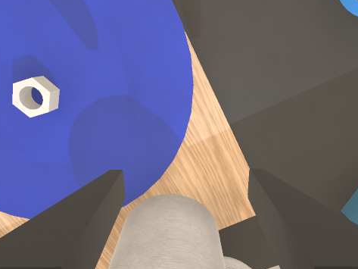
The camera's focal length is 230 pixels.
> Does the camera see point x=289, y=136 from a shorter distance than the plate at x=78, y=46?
nope
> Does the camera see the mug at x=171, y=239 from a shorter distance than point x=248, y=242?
yep
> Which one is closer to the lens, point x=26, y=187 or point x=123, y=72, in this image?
point x=123, y=72
